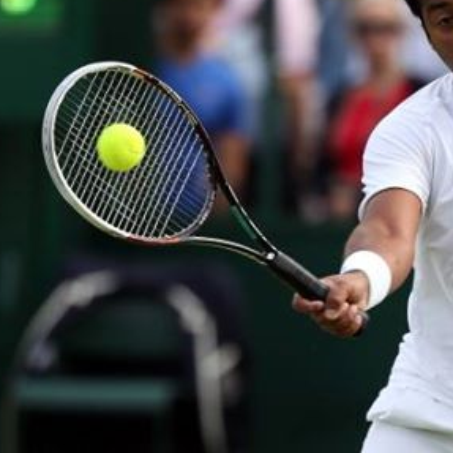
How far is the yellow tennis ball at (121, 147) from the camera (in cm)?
1062.5
